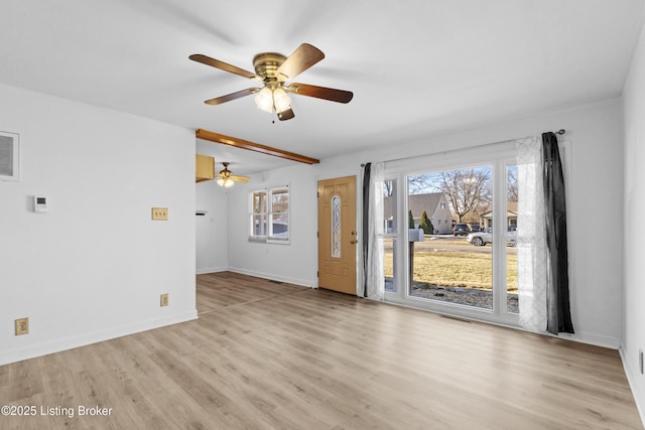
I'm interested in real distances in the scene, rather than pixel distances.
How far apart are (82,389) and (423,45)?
3.54 meters

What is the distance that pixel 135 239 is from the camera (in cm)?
349

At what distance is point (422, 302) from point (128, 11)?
4424mm

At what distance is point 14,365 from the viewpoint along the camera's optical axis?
2.63m

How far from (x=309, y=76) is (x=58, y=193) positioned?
271cm

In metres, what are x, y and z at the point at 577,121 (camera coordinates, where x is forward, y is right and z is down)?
(3.21, 2.71, -0.99)

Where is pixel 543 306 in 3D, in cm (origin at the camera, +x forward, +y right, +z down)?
(331, 242, 100)

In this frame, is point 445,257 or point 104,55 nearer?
point 104,55

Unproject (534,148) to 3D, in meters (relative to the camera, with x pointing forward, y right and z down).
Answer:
(3.40, 2.38, -0.75)

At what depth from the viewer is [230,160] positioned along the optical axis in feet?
19.3

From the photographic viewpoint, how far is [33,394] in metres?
2.20

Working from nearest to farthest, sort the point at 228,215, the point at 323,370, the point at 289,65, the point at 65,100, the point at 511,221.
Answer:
the point at 289,65
the point at 323,370
the point at 65,100
the point at 511,221
the point at 228,215

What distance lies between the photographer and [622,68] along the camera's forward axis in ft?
8.00

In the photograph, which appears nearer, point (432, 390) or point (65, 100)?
point (432, 390)

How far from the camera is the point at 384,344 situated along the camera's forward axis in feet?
10.1

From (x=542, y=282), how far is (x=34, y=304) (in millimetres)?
5111

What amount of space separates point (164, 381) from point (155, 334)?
1176 millimetres

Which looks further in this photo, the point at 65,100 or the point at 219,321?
the point at 219,321

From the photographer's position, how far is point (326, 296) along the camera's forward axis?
16.9 feet

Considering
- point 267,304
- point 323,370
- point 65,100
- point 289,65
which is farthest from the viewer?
point 267,304

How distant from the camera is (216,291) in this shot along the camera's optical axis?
18.1ft

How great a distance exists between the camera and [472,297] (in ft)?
14.6

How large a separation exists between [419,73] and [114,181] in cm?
331
